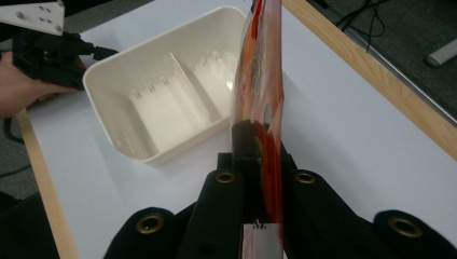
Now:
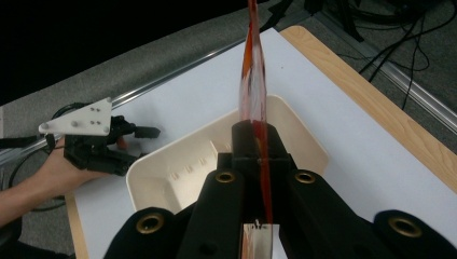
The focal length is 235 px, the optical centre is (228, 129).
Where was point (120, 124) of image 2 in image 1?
[76, 41]
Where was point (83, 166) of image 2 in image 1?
[36, 76]
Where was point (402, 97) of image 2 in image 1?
hidden
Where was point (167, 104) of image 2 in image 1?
[128, 33]
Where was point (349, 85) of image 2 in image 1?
[306, 19]
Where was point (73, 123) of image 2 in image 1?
[19, 14]
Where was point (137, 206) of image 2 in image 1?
[96, 105]
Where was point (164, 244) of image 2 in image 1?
on the gripper
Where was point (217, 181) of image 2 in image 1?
on the gripper
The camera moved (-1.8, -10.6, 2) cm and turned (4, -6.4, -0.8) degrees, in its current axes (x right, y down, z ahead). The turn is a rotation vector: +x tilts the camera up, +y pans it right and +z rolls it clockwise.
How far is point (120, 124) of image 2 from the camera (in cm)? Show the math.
Match in image 1: (76, 41)
Lens distortion: small
Without the rotation = (76, 41) rotated by (-4, 6.4, 0.8) degrees = (115, 62)
Parallax in y = 62 - 124 = -62 px
Pixels from centre = 62 - 129 = -67 px
Depth = (focal length * move down - pixels from centre * move ahead) / parallax = (235 * (-10.6) - (-67) * 2) / (-62) = (-2491 - (-134)) / (-62) = -2357 / (-62) = 38.0 cm
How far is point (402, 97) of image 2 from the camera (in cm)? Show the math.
Match in image 1: hidden, so can't triangulate
Depth ~ 111.4 cm
